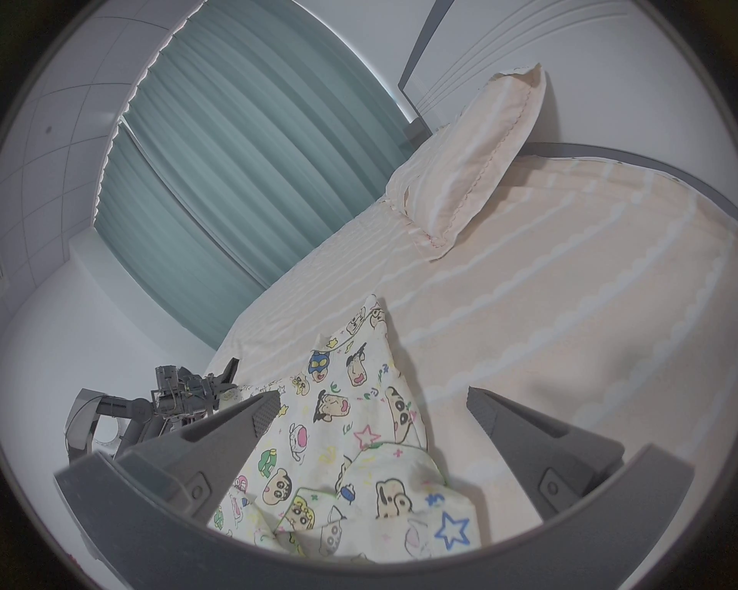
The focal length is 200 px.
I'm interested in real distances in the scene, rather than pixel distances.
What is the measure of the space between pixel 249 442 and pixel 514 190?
18.95 inches

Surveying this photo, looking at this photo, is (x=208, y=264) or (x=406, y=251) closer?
(x=406, y=251)

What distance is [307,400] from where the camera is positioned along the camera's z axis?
0.903 feet

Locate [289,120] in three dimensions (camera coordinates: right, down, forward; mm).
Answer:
(-537, -1188, 1017)

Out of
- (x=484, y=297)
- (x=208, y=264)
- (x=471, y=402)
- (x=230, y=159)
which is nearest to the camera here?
(x=471, y=402)

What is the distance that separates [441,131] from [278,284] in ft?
3.977

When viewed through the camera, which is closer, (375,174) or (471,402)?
(471,402)

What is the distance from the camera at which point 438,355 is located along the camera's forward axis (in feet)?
0.662

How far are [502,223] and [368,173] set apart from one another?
1.289 meters

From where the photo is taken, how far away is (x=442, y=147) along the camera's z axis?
332 millimetres

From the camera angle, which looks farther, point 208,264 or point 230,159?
point 208,264

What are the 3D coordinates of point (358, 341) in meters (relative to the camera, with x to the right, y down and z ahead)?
(-0.015, 0.069, 0.294)

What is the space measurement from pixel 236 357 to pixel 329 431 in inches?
28.39

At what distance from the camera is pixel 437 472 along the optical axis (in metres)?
0.115

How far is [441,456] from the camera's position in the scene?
0.129 m

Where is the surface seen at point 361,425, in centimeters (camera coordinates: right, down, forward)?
(-0.7, 13.8, 18.7)

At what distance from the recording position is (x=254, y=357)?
22.37 inches

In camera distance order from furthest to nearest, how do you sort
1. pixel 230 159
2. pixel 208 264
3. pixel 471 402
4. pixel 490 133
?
pixel 208 264, pixel 230 159, pixel 490 133, pixel 471 402

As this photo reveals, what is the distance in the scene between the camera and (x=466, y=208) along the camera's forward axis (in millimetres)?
314

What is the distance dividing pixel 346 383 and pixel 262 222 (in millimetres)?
1595

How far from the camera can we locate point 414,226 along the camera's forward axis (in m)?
0.455

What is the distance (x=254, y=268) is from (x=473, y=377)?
1.890 m

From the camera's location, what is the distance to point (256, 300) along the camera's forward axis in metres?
1.438
